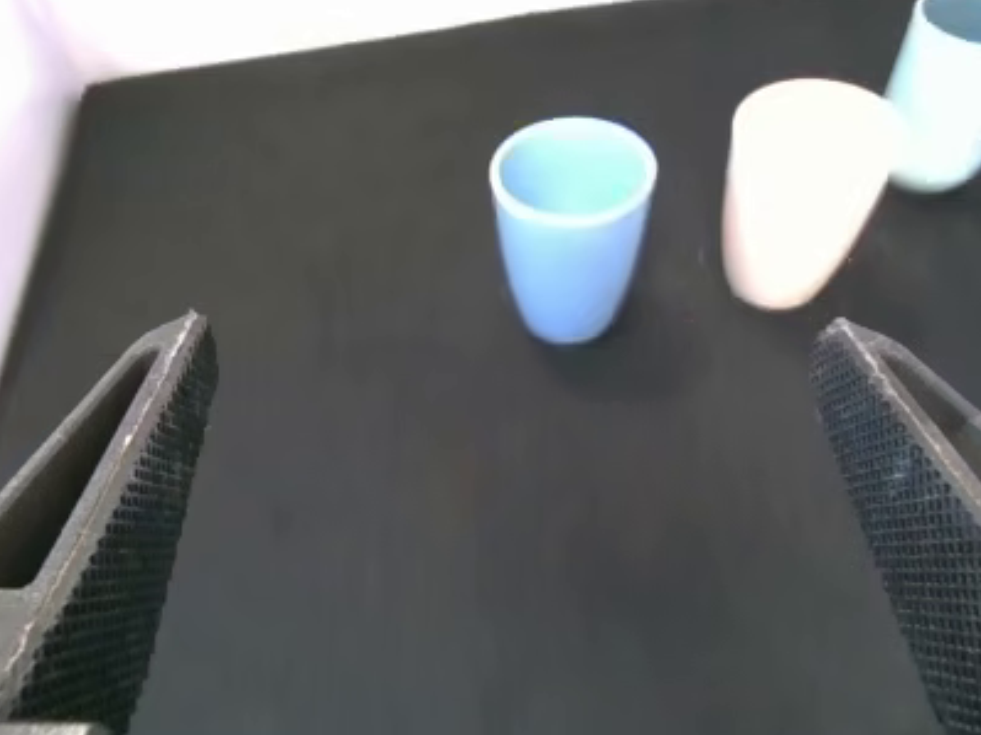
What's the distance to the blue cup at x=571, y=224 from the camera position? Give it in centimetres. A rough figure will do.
36 centimetres.
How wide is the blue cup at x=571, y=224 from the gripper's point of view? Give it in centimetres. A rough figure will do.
7 centimetres.
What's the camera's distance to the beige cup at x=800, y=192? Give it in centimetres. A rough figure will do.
38 centimetres.
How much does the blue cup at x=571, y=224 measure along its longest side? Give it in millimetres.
116 millimetres.
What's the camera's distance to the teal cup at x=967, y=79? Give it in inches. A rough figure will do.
16 inches.
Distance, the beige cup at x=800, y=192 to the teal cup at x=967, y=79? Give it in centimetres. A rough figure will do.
13 centimetres.
